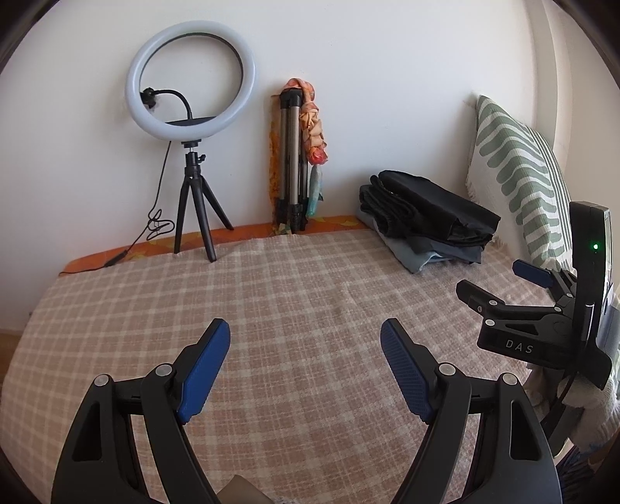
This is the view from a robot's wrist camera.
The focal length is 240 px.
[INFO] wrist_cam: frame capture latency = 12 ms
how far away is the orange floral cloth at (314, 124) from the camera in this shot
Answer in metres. 0.398m
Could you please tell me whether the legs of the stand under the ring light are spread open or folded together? The legs are spread open.
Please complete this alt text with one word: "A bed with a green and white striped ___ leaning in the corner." Pillow
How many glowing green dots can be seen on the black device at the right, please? Just one
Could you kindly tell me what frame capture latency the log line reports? 12 ms
